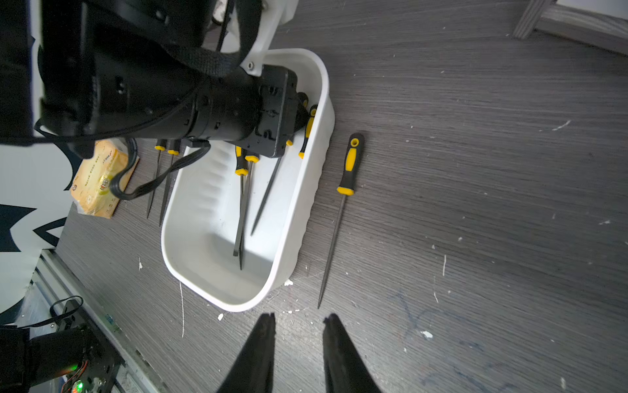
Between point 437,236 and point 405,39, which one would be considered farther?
point 405,39

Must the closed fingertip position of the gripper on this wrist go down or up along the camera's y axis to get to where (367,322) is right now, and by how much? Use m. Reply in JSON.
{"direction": "down", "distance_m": 0.058}

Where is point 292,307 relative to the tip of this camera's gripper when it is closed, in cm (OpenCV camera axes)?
(-1.2, 6.1, 14.7)

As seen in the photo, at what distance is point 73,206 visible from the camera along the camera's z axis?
52.6 cm

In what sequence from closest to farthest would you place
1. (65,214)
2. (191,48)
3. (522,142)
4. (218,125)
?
(191,48)
(218,125)
(522,142)
(65,214)

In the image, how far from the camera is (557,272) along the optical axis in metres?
0.158

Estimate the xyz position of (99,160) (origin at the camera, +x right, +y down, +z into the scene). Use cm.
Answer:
(-37.4, -6.5, 40.7)

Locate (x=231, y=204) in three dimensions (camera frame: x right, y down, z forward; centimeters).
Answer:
(-9.7, 0.8, 30.1)

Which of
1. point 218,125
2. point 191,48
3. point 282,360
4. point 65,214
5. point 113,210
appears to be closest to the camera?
point 191,48

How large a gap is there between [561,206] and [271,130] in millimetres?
228

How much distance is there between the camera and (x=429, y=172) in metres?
0.206

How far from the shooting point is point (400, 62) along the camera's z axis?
0.778 ft

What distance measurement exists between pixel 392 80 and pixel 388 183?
0.107 metres

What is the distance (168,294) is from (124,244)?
0.157 meters

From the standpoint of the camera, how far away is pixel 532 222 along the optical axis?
16.9cm

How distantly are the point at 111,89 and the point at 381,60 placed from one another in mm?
250

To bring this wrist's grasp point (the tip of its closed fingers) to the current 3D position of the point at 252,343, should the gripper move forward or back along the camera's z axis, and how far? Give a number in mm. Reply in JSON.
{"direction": "back", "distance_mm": 18}

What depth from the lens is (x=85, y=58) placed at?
0.095m

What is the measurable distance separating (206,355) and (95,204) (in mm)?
328

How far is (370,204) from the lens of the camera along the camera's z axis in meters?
0.225

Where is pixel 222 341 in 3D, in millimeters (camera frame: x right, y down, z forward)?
(-99, 166, 274)

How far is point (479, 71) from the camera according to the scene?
7.98 inches

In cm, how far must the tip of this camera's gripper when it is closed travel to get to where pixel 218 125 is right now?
13.3

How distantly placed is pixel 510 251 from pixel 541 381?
8.2 centimetres

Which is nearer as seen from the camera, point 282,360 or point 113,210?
point 282,360

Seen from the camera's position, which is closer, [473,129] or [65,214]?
[473,129]

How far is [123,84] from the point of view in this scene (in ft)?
0.341
